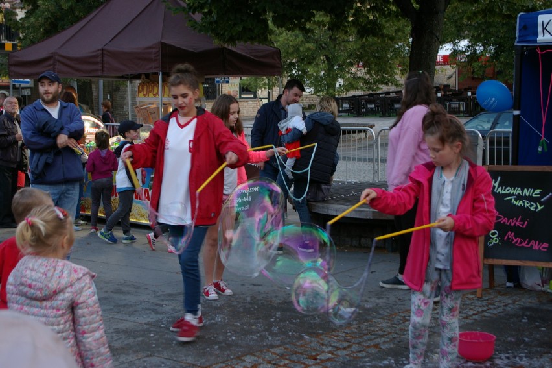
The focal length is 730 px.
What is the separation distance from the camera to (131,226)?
10562mm

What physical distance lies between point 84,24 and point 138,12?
1165mm

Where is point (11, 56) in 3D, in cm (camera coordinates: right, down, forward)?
(-444, -215, 1220)

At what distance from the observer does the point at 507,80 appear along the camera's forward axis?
22.7 m

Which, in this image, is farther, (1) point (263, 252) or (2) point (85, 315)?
(1) point (263, 252)

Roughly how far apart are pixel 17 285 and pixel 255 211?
2.80 metres

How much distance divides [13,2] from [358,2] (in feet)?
48.2

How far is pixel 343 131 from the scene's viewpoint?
1180 centimetres

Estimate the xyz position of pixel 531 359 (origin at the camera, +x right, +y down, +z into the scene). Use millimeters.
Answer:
(1690, 1161, 4797)

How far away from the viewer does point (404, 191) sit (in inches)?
173

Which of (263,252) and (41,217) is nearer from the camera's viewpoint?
(41,217)

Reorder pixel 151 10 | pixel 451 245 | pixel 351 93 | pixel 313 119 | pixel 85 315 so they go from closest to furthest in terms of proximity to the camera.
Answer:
pixel 85 315, pixel 451 245, pixel 313 119, pixel 151 10, pixel 351 93

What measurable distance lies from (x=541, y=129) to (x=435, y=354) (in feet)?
10.1

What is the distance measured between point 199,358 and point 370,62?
21.0 metres

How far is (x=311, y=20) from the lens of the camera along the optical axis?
34.2 ft

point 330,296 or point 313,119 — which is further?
point 313,119

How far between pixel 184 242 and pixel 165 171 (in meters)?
0.54

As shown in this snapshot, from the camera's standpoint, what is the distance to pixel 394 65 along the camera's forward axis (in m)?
24.8

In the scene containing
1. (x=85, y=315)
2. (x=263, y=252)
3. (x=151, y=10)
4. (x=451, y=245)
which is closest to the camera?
(x=85, y=315)

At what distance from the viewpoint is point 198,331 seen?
211 inches

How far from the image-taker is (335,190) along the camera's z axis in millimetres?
9656

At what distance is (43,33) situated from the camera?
21.9 metres

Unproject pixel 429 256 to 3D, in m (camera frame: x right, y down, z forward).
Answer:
(0.92, 0.43, 4.34)
